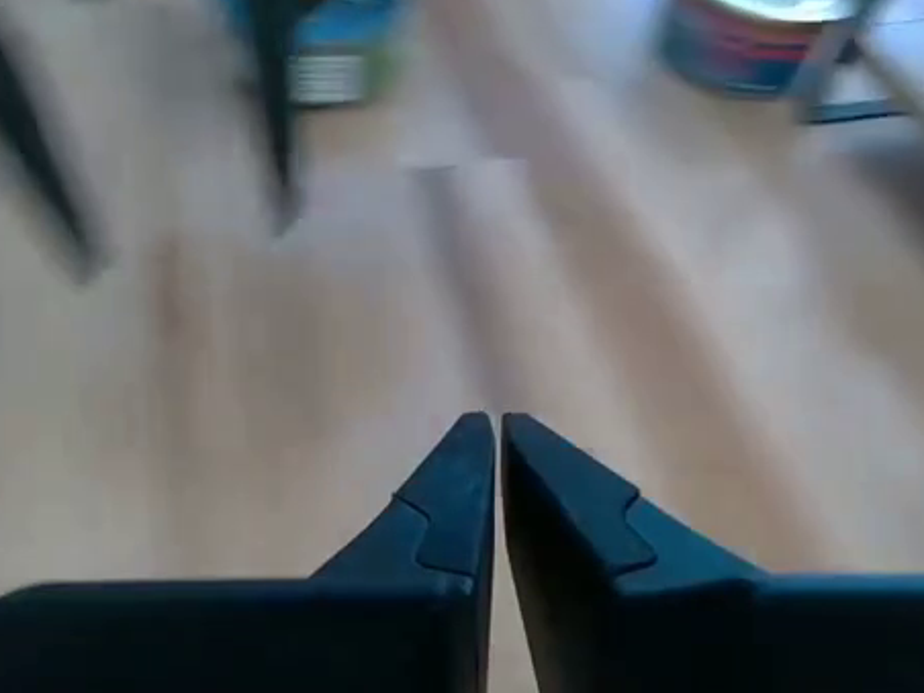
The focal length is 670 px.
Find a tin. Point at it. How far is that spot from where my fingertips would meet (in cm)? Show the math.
Where the fingertips would meet: pixel (503, 438), depth ≈ 10.9 cm
Tin: pixel (753, 7), depth ≈ 29.1 cm
Ahead = object depth − fingertip depth = 29.1 − 10.9 = 18.2 cm
Right of the fingertips ≈ 12.8 cm
Down from the fingertips ≈ -15.9 cm
Total distance = √(ahead² + right² + down²) = √(18.2² + 12.8² + (-15.9)²) = 27.3 cm
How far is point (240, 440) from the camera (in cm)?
20.4
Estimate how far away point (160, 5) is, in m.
0.33
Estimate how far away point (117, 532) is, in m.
0.18
